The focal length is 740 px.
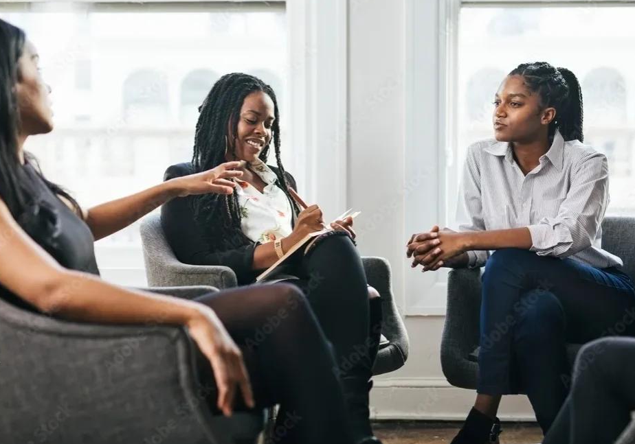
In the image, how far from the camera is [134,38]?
127 inches

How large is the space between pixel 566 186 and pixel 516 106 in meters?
0.32

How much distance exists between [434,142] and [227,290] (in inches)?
70.9

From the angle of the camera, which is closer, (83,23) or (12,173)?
(12,173)

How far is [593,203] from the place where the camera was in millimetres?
2334

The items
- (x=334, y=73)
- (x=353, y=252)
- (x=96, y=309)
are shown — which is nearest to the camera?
(x=96, y=309)

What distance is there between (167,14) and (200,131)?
0.93 metres

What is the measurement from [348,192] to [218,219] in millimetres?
887

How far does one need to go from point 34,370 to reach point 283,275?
1.11 metres

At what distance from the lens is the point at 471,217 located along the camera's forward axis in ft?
8.28

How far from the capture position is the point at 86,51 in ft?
10.5

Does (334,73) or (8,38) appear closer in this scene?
(8,38)

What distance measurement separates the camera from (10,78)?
1381 millimetres

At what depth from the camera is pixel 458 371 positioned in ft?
7.29

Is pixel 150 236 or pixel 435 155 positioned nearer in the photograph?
pixel 150 236

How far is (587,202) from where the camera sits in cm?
232

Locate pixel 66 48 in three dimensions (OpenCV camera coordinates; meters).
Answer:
(-1.08, -0.75, 3.19)

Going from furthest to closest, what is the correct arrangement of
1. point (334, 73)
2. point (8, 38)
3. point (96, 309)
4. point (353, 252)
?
point (334, 73) > point (353, 252) > point (8, 38) > point (96, 309)

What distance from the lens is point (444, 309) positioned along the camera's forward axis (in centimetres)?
307

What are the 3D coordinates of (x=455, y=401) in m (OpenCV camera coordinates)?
(0.58, 0.75, 3.11)

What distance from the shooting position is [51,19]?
3.18 meters

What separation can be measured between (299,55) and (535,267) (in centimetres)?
148

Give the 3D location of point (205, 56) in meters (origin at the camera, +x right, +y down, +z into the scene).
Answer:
(-0.48, -0.72, 3.21)
